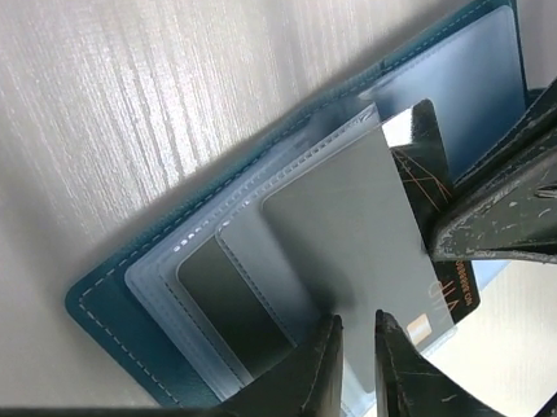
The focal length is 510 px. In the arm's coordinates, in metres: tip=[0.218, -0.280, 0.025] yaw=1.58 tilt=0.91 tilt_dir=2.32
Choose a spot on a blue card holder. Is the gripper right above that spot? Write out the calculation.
Blue card holder: at (470, 52)
Going straight down, the gripper lands at: (344, 321)
Offset right in the picture ~ 0.048 m
Offset up in the picture ~ 0.077 m
Picture right, in the arm's axes = (cos(yaw), sin(yaw)) = (cos(1.58), sin(1.58)) = (-0.009, 1.000)
Picture up, in the arm's axes = (-sin(yaw), cos(yaw)) = (-1.000, -0.009)
Move = offset right * picture right + offset up * picture up = 0.048 * (-0.009, 1.000) + 0.077 * (-1.000, -0.009) = (-0.077, 0.047) m
Target = tip + move = (0.218, -0.280) + (-0.077, 0.047) = (0.141, -0.233) m
Length of the move = sqrt((-0.077)**2 + 0.047**2) = 0.090 m
Lined up (within 0.02 m)? 0.090 >= 0.02, so no
